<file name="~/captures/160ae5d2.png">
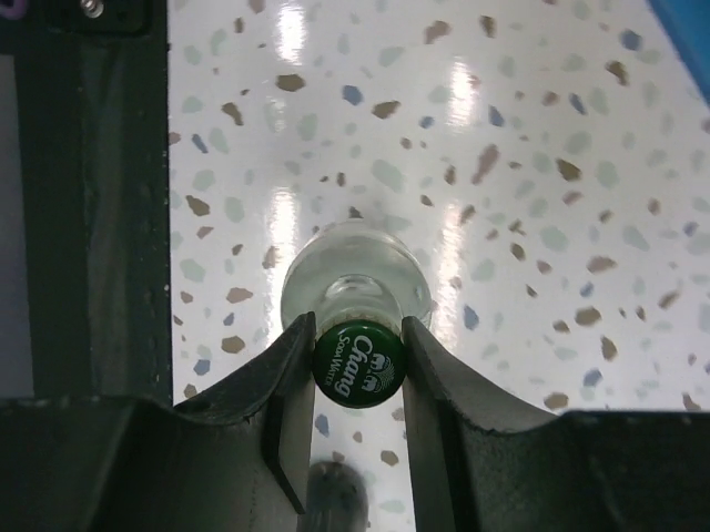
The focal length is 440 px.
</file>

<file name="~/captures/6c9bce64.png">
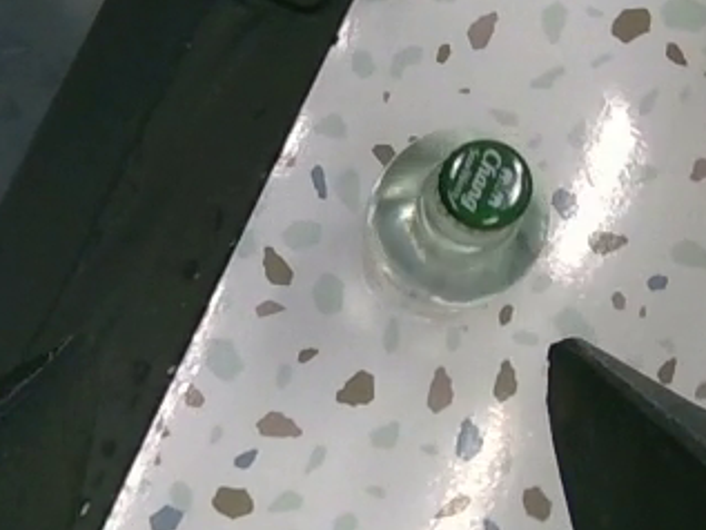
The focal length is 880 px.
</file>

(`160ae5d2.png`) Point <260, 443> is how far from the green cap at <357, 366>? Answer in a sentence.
The distance of the green cap at <357, 366> from point <260, 443> is about 86 mm.
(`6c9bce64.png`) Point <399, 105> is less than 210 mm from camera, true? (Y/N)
N
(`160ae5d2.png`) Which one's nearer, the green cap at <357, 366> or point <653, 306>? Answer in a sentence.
Looking at the green cap at <357, 366> and point <653, 306>, the camera sits closer to the green cap at <357, 366>.
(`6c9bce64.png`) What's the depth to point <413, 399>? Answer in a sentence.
The depth at point <413, 399> is 413 mm.
